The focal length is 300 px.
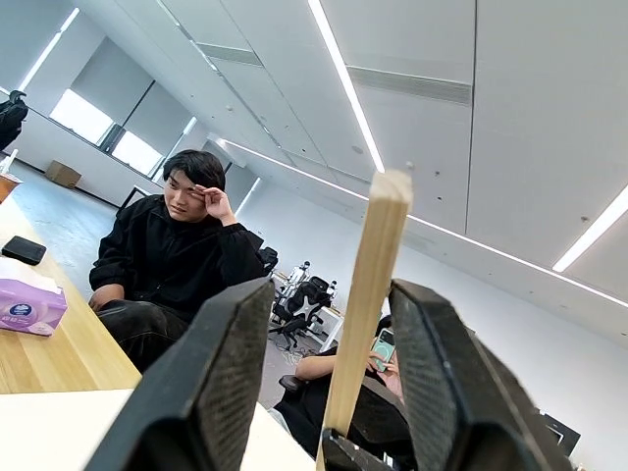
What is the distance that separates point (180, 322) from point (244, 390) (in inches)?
41.46

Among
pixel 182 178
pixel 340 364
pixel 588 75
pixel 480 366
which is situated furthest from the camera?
pixel 588 75

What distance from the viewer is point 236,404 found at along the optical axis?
68 millimetres

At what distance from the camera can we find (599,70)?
1.39m

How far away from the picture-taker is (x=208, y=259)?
1038mm

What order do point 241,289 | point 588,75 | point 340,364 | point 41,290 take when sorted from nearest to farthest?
point 241,289
point 340,364
point 41,290
point 588,75

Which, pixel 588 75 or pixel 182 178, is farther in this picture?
pixel 588 75

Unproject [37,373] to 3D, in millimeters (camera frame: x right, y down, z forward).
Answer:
(-430, 174, 441)

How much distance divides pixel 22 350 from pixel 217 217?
57.7 centimetres

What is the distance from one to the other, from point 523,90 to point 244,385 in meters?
2.24

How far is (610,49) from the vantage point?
128.2 cm

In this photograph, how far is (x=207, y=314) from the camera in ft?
0.23

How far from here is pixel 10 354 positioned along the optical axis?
441 millimetres

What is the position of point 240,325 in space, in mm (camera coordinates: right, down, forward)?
(-20, 16, 70)

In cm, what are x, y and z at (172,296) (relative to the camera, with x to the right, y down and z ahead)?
(-51.5, 13.4, 101.1)

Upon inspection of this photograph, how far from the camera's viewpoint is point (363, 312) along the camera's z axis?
0.10 meters

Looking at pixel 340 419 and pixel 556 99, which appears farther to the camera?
pixel 556 99

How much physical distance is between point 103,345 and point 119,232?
608mm

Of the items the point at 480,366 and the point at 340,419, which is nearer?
the point at 480,366

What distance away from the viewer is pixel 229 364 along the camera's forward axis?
0.06 m

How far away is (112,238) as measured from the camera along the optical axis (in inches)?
41.80

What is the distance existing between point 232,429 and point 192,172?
1009 mm

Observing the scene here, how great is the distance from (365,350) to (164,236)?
3.555ft
